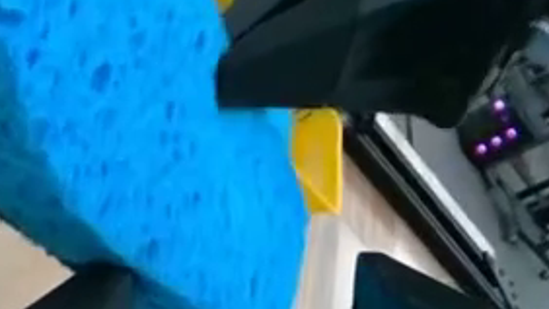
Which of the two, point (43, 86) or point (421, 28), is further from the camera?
point (421, 28)

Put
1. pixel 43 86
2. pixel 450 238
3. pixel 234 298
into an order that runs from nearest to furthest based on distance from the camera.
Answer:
1. pixel 43 86
2. pixel 234 298
3. pixel 450 238

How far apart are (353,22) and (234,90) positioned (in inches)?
1.25

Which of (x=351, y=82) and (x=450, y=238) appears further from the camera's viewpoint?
(x=450, y=238)

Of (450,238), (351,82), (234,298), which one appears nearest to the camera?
(234,298)

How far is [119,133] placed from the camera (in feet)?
0.309

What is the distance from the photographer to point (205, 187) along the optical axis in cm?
11.8

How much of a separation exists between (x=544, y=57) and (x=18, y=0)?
0.136m

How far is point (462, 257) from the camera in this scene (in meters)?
0.692

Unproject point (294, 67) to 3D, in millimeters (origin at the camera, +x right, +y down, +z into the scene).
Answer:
(4, -18, 136)

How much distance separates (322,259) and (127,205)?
15.28 inches

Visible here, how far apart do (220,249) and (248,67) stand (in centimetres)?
3.7

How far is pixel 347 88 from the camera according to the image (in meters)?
0.150

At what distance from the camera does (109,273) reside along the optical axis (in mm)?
93

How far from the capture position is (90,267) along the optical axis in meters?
0.094

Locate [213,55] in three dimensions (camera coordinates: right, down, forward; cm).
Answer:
(-1.2, -1.9, 12.1)

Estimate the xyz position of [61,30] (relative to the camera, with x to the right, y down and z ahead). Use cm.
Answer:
(-2.8, -1.6, 8.1)

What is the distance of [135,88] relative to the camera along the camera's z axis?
0.098m

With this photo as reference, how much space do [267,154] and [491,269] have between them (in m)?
0.662

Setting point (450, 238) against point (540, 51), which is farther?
point (450, 238)

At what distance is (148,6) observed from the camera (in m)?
0.100

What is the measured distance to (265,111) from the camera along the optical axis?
143 millimetres
